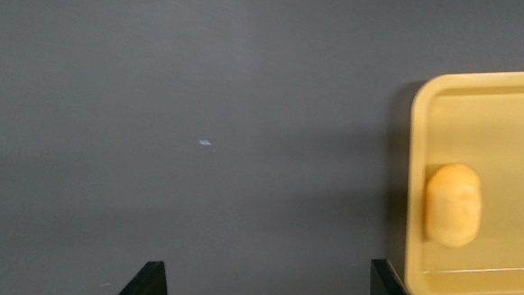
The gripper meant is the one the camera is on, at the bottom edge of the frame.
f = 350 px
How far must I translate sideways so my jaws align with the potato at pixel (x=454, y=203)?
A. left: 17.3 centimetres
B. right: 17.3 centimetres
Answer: B.
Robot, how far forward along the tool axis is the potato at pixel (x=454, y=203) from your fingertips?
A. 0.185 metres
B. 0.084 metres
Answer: A.
